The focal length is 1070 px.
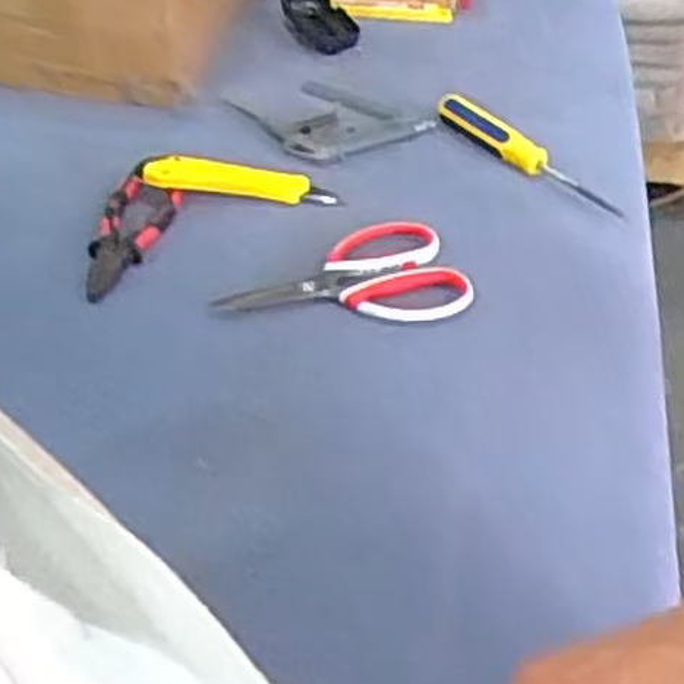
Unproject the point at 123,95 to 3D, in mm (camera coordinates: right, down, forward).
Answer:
(-201, -226, 968)

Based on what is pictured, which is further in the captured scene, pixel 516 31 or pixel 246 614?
pixel 516 31

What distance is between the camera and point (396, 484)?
2.137 ft

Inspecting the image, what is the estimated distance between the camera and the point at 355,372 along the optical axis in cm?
71.5

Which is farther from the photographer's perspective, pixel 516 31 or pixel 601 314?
pixel 516 31

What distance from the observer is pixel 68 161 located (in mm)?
884

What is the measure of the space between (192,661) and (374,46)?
861 mm

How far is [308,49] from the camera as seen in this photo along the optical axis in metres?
1.077

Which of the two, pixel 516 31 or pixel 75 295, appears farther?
pixel 516 31

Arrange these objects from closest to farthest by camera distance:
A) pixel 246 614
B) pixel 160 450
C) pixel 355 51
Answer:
pixel 246 614 → pixel 160 450 → pixel 355 51

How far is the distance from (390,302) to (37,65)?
1.427 feet

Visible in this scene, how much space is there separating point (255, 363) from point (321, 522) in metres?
0.136

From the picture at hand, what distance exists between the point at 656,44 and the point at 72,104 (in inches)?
57.24

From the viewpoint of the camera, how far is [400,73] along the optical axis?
1058mm

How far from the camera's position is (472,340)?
760mm

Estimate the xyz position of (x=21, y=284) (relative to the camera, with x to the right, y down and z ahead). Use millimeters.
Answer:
(-231, -41, 764)

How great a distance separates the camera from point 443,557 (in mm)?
616

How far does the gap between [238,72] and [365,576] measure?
0.551m

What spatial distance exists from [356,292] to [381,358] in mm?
67

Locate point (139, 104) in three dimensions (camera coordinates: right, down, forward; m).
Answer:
(-0.188, -0.220, 0.977)

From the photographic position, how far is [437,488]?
25.73 inches

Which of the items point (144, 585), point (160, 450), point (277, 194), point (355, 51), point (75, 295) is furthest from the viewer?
point (355, 51)

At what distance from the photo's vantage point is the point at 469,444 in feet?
2.241
